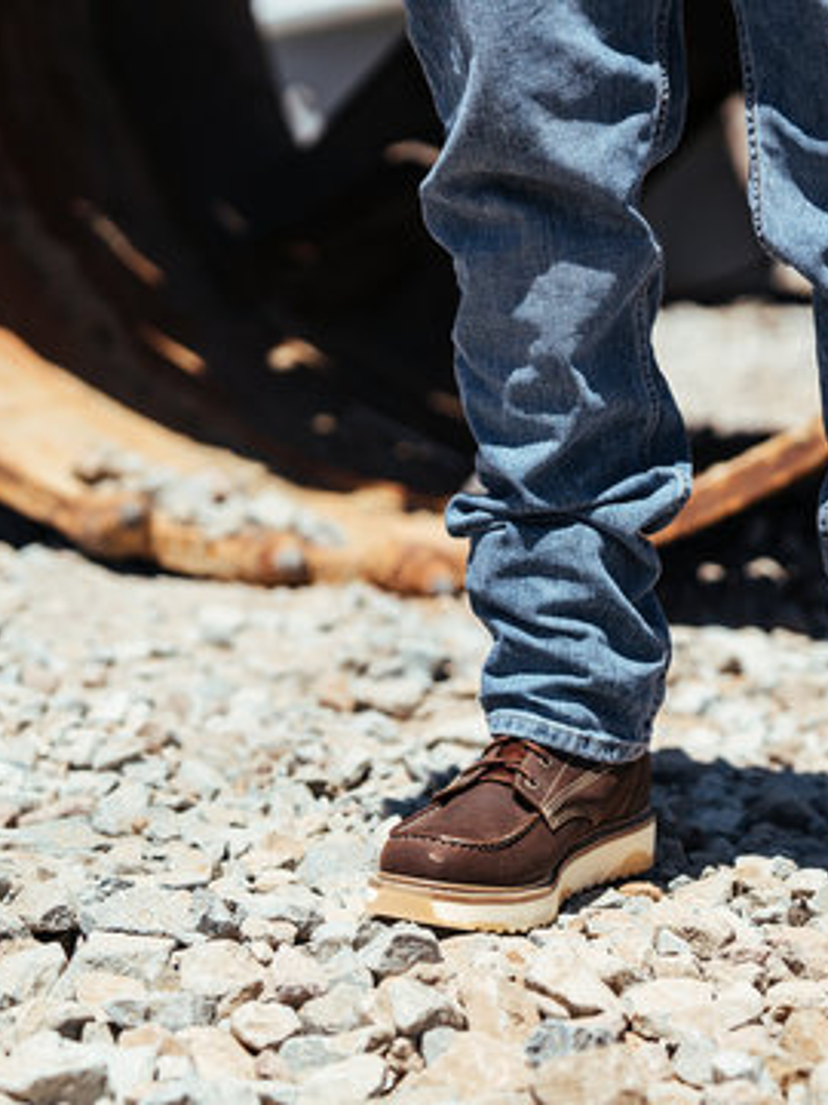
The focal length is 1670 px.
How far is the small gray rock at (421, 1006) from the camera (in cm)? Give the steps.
Endpoints: (382, 1006), (460, 1007)
Actual span ≈ 5.8 cm
Span in the image = √((460 − 382)² + (1007 − 1006)²) = 78 px
Depth = focal length × actual span ÷ span in the image = 1670 × 5.8 ÷ 78 = 124.2 cm
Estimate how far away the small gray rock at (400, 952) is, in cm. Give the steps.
Endpoints: (359, 958), (437, 938)
Actual span ≈ 6.5 cm
Span in the image = √((437 − 359)² + (958 − 938)²) = 81 px
Depth = focal length × actual span ÷ span in the image = 1670 × 6.5 ÷ 81 = 134.0 cm
